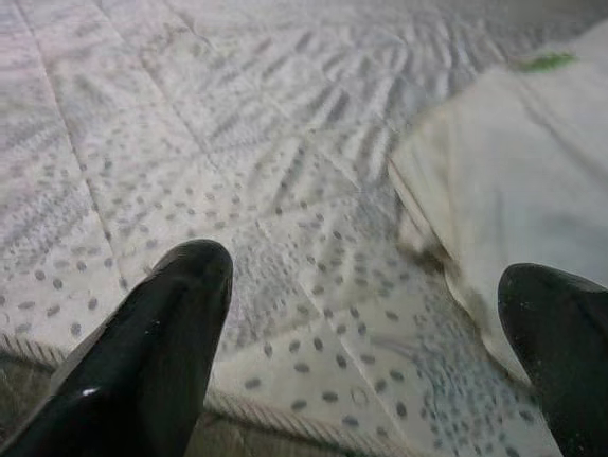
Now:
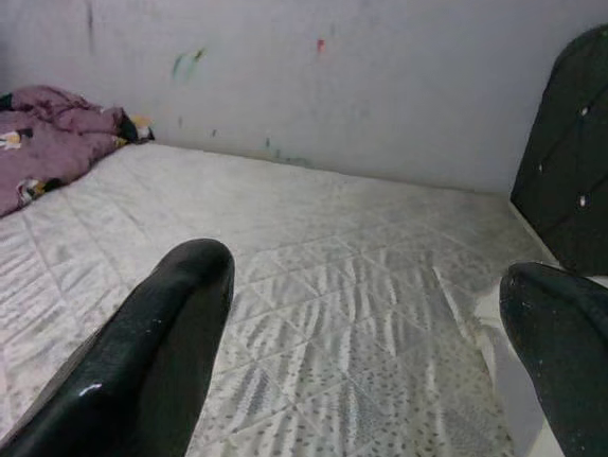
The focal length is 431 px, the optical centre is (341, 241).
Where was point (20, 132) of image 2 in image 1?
out of view
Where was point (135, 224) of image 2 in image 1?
out of view
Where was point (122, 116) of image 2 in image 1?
out of view
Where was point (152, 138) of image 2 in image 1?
out of view
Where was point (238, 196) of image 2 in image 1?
out of view
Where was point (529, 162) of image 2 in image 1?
out of view
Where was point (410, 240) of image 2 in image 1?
[513, 13]
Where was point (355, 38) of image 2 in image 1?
out of view
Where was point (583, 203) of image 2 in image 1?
out of view
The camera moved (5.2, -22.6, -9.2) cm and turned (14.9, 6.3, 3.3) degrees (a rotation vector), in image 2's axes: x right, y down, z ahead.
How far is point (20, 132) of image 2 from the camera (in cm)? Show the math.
In image 1: out of view, so can't triangulate
Depth: about 120.9 cm
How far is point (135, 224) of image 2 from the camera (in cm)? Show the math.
In image 1: out of view, so can't triangulate
Depth: about 94.5 cm
